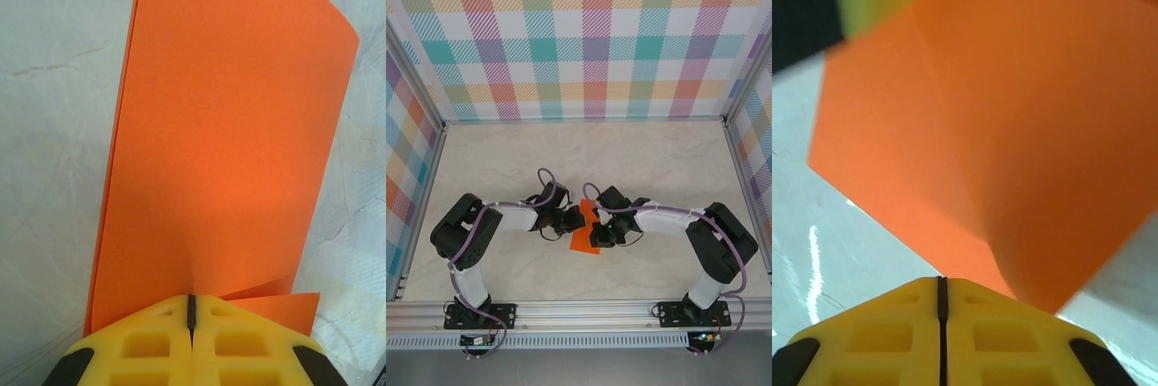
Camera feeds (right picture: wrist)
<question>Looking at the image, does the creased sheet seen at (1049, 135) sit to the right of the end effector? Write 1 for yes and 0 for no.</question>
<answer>1</answer>
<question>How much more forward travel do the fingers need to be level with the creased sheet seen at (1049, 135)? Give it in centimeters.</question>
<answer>1.1 centimeters</answer>
